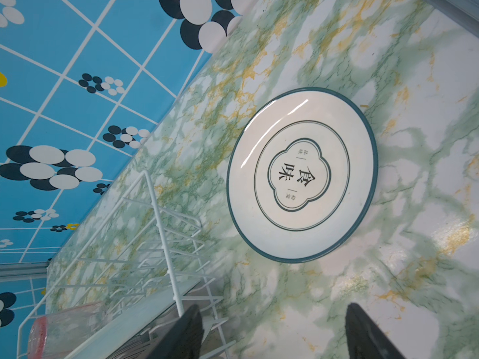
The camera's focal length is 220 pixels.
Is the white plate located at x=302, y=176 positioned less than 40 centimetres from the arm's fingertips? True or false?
true
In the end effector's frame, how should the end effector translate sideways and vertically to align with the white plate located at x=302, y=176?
right by 4.0 centimetres, then down by 2.3 centimetres
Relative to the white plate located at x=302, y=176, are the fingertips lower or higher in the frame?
lower
